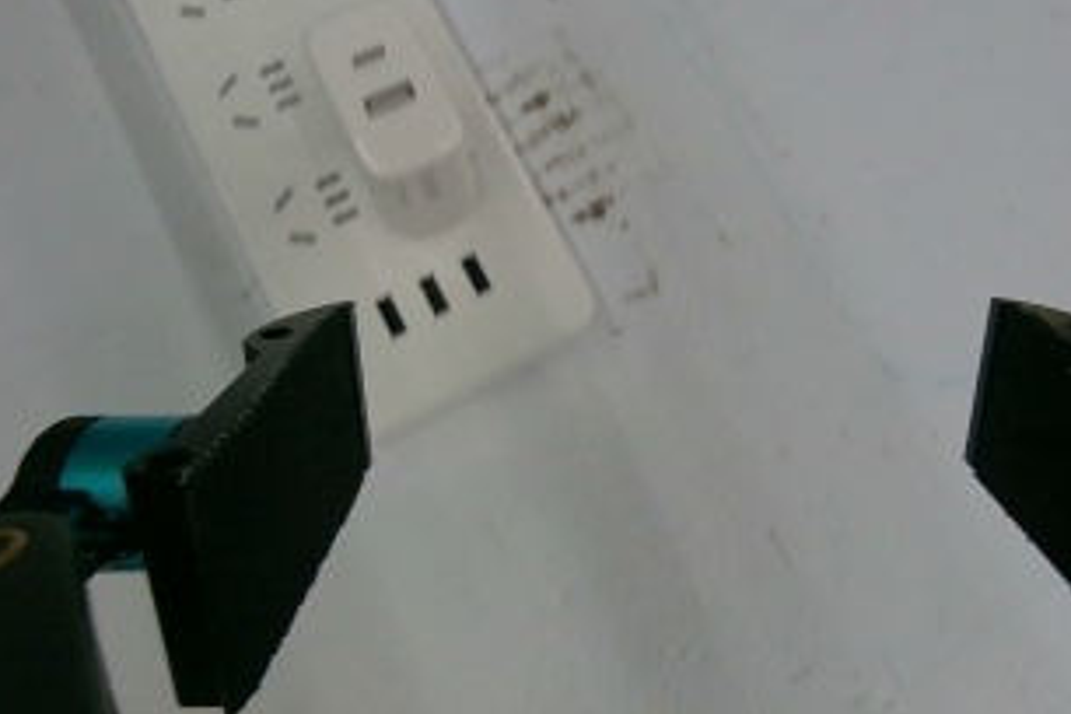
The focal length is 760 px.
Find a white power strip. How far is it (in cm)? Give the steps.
Pixel: (383, 208)
Endpoints: (207, 170), (454, 37)
Size in the image = sqrt((454 - 207)**2 + (170 - 37)**2) = 281 px
Actual size ~ 8.7 cm
Distance from the camera = focal length * actual size / size in the image = 760 * 8.7 / 281 = 23.5 cm
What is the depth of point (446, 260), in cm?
23.1
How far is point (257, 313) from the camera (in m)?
0.249
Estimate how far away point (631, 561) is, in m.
0.245
